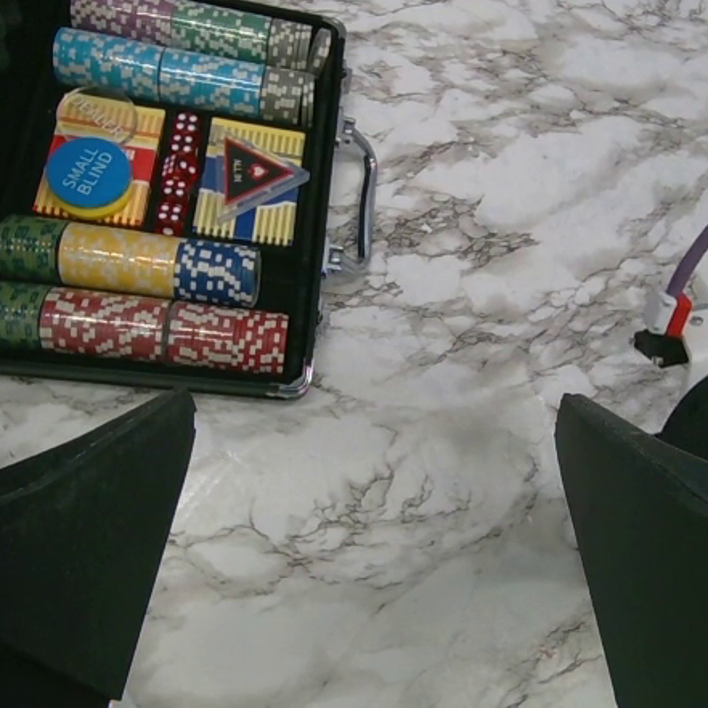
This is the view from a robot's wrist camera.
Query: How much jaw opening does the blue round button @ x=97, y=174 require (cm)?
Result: 4.9 cm
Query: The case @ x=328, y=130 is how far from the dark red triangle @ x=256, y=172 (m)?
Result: 0.065 m
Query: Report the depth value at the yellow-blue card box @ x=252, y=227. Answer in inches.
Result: 16.7 in
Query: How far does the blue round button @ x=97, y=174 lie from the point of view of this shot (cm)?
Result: 40.0 cm
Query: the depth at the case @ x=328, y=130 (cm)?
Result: 45.4 cm
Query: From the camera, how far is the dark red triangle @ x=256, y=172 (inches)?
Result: 16.8 in
